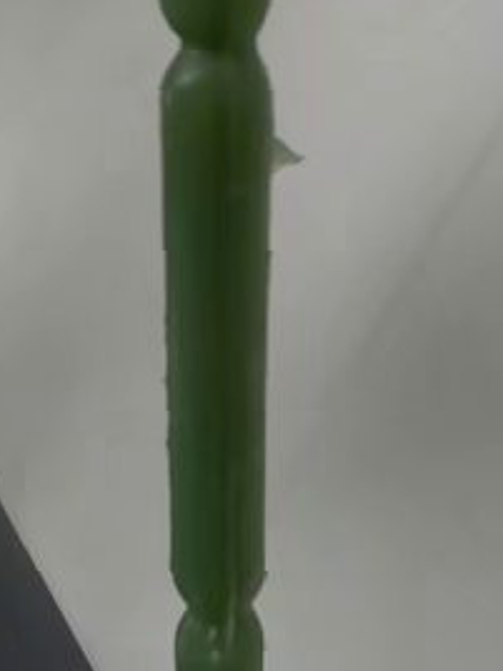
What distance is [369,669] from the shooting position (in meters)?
0.315

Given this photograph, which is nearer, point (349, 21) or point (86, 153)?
point (349, 21)

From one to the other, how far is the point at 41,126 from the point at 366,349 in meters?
0.206

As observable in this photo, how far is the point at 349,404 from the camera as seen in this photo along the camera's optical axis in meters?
0.315

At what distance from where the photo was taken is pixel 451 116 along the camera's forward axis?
282 millimetres

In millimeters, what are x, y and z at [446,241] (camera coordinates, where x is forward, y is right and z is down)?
(286, 56, -27)

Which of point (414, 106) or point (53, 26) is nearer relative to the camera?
point (414, 106)

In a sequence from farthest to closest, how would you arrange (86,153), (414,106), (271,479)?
(86,153)
(271,479)
(414,106)

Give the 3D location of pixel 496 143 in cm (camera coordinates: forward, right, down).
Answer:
(27.2, 6.8, -5.3)

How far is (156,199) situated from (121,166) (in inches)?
1.06

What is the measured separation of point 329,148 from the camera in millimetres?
315

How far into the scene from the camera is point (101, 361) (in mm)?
410

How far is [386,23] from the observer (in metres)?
0.296

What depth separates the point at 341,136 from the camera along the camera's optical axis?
311 millimetres

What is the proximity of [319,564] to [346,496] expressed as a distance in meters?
0.027

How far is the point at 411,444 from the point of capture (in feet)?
0.981

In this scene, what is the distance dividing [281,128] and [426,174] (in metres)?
0.062

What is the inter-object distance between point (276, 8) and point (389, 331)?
11.7 cm

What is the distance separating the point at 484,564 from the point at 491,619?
15 millimetres

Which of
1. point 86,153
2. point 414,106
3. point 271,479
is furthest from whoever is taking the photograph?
point 86,153

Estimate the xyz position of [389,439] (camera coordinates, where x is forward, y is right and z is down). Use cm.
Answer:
(30.5, 4.2, 3.1)

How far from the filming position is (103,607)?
416 millimetres
